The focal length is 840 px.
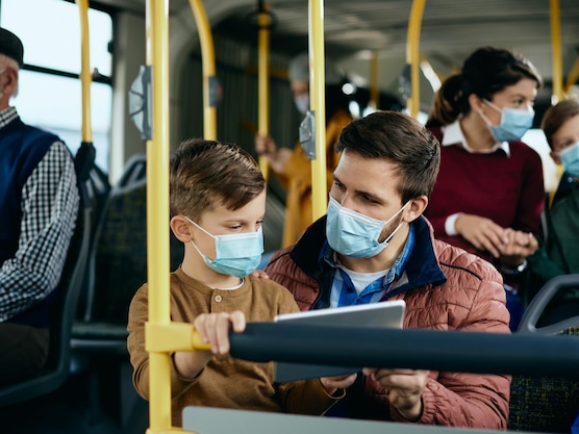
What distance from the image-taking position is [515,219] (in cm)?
288

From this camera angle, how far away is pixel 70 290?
117 inches

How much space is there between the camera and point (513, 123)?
293 centimetres

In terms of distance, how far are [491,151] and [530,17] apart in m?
5.00

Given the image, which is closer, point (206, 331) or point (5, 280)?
point (206, 331)

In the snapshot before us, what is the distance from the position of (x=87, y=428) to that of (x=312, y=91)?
215cm

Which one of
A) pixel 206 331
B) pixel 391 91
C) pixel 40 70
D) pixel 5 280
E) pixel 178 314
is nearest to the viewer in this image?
pixel 206 331

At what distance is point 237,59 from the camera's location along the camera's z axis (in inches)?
321

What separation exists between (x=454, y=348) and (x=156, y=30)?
757mm

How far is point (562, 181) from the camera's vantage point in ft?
10.4

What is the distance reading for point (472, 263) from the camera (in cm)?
194

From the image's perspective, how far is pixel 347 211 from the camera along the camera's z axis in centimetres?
196

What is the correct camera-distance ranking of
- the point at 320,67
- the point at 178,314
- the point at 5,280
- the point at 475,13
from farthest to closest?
the point at 475,13, the point at 5,280, the point at 320,67, the point at 178,314

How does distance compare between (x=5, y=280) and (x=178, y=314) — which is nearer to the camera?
(x=178, y=314)

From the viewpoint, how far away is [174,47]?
7.18 meters

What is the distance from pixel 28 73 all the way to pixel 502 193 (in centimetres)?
205

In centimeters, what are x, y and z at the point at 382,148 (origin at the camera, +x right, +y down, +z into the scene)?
(21, -16, 192)

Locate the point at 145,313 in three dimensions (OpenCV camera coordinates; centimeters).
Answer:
(-29, 19, 168)

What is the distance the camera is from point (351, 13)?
7390 mm

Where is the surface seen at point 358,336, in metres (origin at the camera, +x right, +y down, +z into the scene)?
(0.11, 0.19, 1.34)

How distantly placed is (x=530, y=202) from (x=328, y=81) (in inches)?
82.0

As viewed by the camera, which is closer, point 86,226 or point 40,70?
point 86,226

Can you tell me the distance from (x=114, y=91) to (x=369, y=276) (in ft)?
12.3
